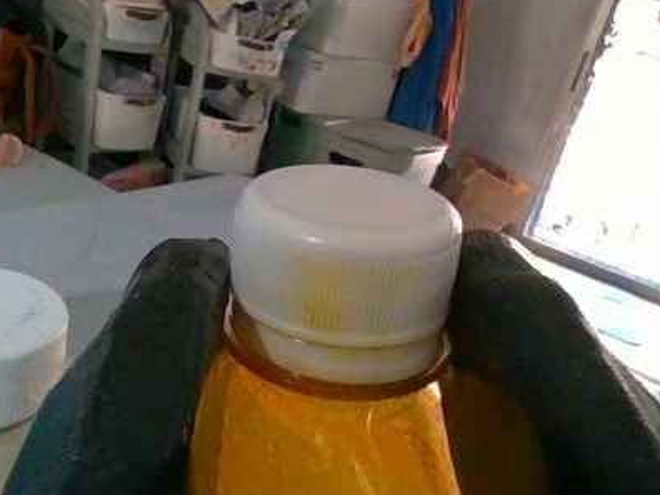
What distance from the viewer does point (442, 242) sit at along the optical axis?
0.079 m

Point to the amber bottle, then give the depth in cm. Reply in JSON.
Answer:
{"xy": [332, 490], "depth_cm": 8.6}

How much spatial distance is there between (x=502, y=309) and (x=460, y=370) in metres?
0.012

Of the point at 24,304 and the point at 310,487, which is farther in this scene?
the point at 24,304

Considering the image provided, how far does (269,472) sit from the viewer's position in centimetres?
8.5

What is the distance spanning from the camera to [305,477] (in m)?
0.085

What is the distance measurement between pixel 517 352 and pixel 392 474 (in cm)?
2.6

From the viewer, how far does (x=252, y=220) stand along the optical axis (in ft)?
0.261

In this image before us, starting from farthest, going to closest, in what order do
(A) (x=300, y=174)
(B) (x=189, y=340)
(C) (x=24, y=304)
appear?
(C) (x=24, y=304) > (A) (x=300, y=174) > (B) (x=189, y=340)

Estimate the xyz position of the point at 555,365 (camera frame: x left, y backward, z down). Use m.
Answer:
(-0.022, -0.068, 0.011)

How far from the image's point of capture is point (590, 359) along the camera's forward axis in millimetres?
67

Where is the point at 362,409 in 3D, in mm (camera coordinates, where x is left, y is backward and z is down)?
(-4, -82, 19)

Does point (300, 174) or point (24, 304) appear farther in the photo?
point (24, 304)

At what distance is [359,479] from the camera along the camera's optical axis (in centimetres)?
8.5

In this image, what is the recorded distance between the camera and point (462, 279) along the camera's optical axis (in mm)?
84

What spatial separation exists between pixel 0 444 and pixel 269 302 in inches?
3.10

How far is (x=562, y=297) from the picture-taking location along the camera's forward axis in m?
0.077

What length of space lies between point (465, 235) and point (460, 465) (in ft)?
0.097
